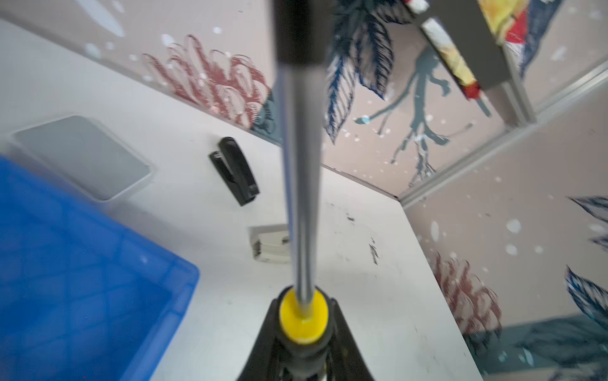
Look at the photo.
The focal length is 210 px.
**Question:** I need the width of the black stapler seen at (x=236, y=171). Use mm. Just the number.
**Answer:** 50

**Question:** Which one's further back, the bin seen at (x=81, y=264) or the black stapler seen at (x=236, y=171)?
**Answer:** black stapler

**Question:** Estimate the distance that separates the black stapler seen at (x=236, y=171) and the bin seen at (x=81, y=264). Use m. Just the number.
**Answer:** 0.193

